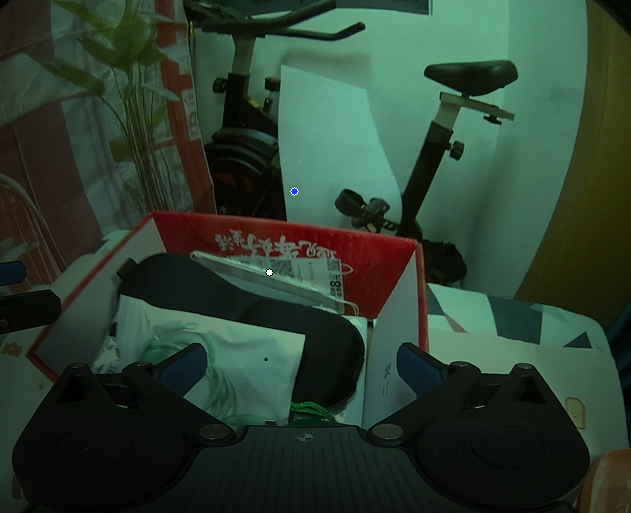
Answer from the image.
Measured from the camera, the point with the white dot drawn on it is 32.6cm away.
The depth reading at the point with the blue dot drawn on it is 75.0cm.
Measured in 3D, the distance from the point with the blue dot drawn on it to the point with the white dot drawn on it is 47.7cm.
